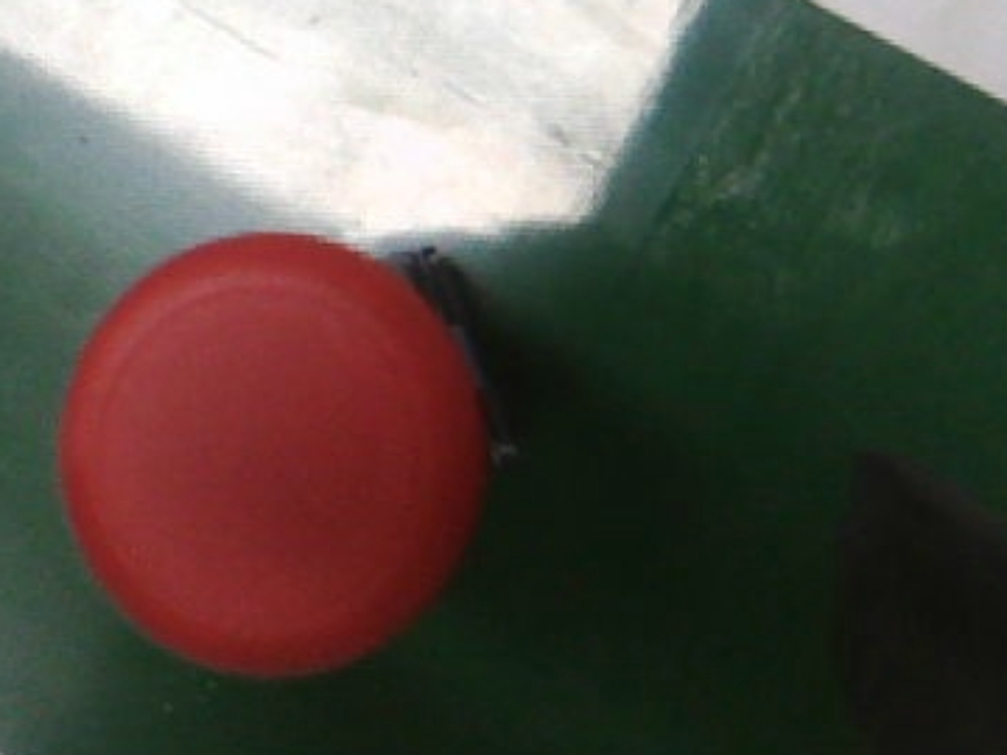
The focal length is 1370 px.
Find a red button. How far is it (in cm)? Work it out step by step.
Pixel: (272, 443)
Opposite edges: (120, 302), (424, 606)
Apparent span = √((424 - 120)² + (606 - 302)²) = 430 px
Physical span ≈ 3.9 cm
Depth = focal length · physical span / apparent span = 1370 · 3.9 / 430 = 12.4 cm
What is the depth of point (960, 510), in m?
0.10
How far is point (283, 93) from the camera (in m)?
0.19
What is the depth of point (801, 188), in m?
0.19
